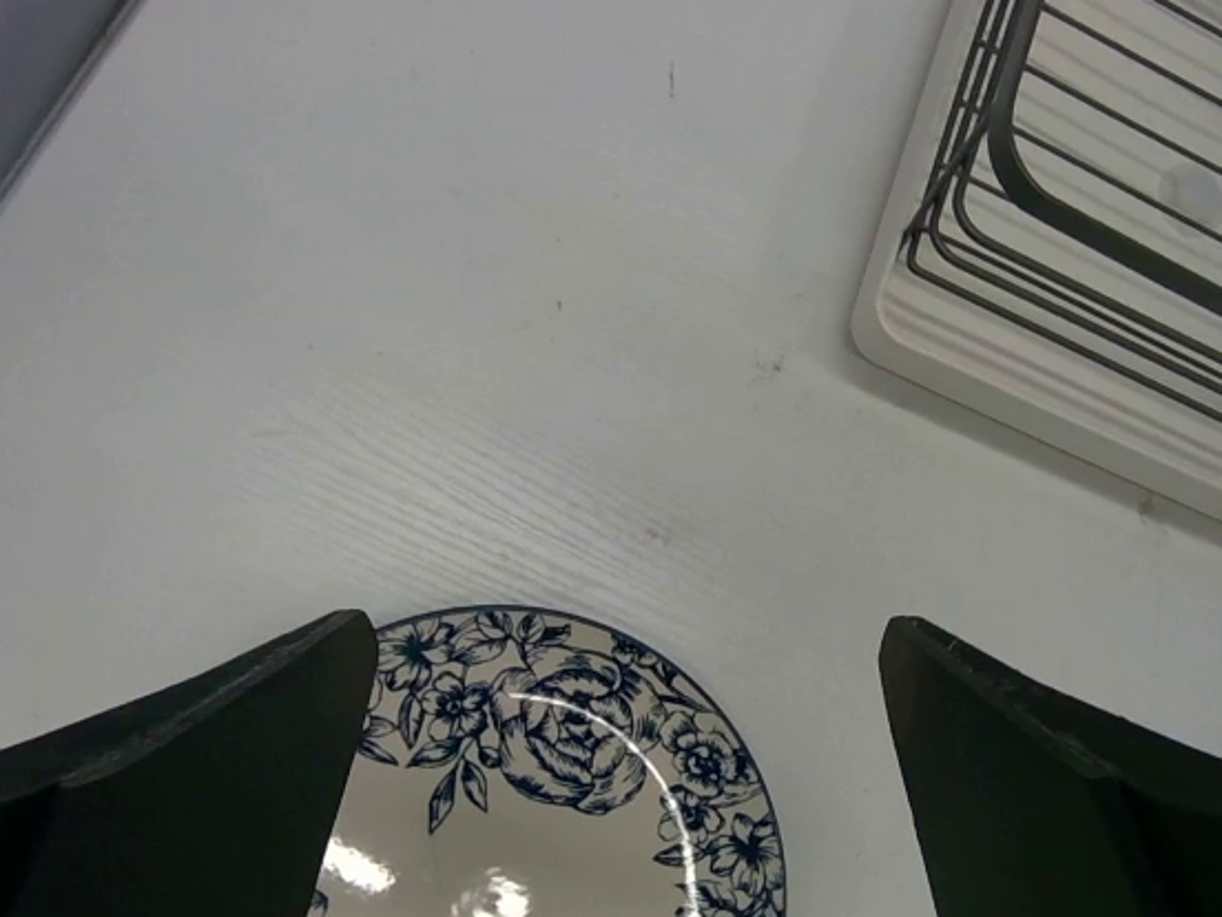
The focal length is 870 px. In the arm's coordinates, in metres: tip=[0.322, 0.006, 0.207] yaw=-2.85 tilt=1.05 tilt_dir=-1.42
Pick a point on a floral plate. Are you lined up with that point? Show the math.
Floral plate: pixel (552, 873)
Spot straight below the gripper: (533, 647)
Offset right in the picture: about 0.010 m
Offset up in the picture: about -0.084 m
Picture right, in the arm's axes = (cos(yaw), sin(yaw)) = (cos(-2.85), sin(-2.85)) = (-0.958, -0.287)
Picture up, in the arm's axes = (-sin(yaw), cos(yaw)) = (0.287, -0.958)
Move = offset right * picture right + offset up * picture up = 0.010 * (-0.958, -0.287) + (-0.084) * (0.287, -0.958) = (-0.034, 0.078) m
New position = tip + move = (0.322, 0.006) + (-0.034, 0.078) = (0.288, 0.084) m
Distance to move = sqrt((-0.034)^2 + 0.078^2) = 0.085 m
Lined up (within 0.02 m)? 0.085 >= 0.02, so no
